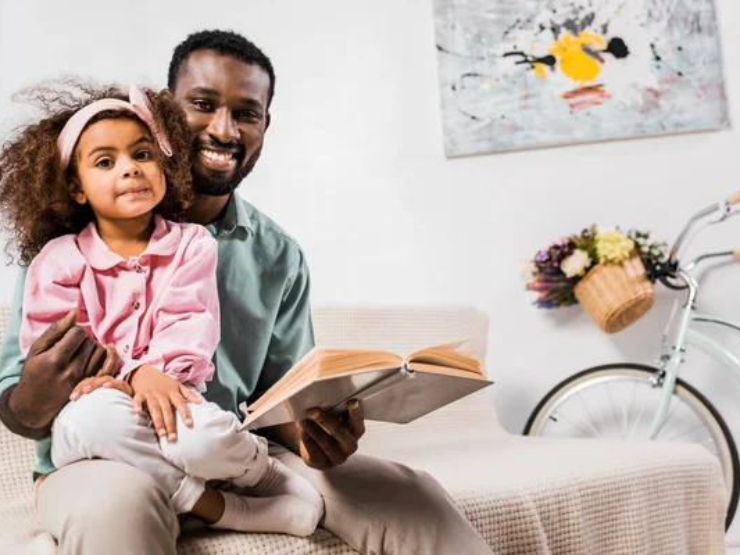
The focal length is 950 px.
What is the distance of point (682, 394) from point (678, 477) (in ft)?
3.06

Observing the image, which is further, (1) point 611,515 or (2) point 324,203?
(2) point 324,203

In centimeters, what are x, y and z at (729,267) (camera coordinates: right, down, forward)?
(109, -3, 290)

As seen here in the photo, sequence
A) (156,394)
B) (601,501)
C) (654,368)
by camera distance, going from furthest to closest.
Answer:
(654,368) → (601,501) → (156,394)

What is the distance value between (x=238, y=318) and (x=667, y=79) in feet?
6.98

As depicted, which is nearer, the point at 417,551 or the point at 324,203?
the point at 417,551

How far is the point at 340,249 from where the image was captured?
3169 mm

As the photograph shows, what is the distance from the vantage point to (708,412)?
2.74 meters

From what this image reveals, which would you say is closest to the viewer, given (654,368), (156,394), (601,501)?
(156,394)

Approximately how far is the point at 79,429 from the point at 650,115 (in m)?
2.43

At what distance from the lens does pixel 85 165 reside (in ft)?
3.85

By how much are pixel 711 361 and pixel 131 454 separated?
2.32 m

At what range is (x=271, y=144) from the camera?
324 centimetres

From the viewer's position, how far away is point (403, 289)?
313 cm

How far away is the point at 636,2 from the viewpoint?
304cm

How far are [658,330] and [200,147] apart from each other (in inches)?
77.8

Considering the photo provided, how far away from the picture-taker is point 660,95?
3.01m

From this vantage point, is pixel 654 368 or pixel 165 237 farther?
pixel 654 368

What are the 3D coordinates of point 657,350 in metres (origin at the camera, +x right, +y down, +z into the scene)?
(0.89, 0.23, 2.96)

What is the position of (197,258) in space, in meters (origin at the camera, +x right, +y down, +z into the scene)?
(-0.21, -0.02, 1.16)

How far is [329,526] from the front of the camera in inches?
46.8

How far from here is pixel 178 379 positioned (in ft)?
3.59

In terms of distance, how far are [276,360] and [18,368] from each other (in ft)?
1.30
